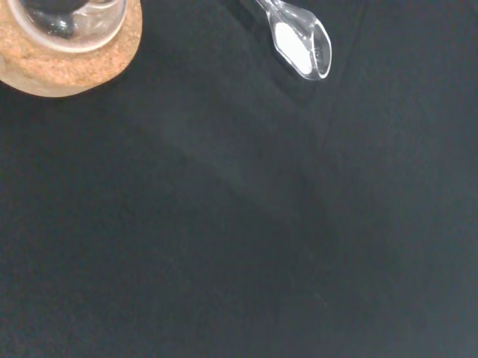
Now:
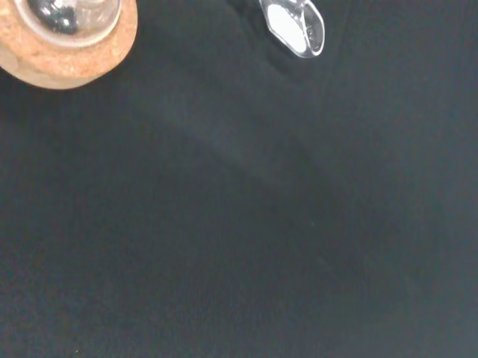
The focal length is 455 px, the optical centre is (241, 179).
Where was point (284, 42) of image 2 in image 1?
[289, 62]
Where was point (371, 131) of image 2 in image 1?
[372, 159]
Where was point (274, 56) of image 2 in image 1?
[279, 76]
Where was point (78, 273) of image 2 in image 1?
[57, 304]
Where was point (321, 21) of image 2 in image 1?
[329, 43]
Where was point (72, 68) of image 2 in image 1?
[66, 75]
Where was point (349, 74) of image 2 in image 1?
[353, 99]
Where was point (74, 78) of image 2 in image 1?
[68, 86]
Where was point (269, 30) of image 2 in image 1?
[276, 48]
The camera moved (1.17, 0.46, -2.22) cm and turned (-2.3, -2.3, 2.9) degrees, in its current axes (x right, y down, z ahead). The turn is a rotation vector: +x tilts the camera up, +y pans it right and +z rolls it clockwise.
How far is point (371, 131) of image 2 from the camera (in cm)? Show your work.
Match in image 1: (372, 159)
Lens distortion: small
Corrected for the turn = (372, 159) rotated by (2.3, 2.3, -2.9) degrees = (391, 133)
Shift in x = 391 - 371 = 20 px
Pixels from centre = 391 - 241 = 150 px
Depth = (focal length · move right - pixels from centre · move ahead) / shift = (455 · 1.17 - 150 · (-2.22)) / 20 = (532.35 - (-333)) / 20 = 865.35 / 20 = 43.3 cm
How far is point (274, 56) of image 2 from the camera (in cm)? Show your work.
Match in image 1: (279, 76)
Lens distortion: small
Corrected for the turn = (279, 76) rotated by (2.3, 2.3, -2.9) degrees = (292, 54)
Shift in x = 292 - 274 = 18 px
Pixels from centre = 292 - 241 = 51 px
Depth = (focal length · move right - pixels from centre · move ahead) / shift = (455 · 1.17 - 51 · (-2.22)) / 18 = (532.35 - (-113.22)) / 18 = 645.57 / 18 = 35.9 cm
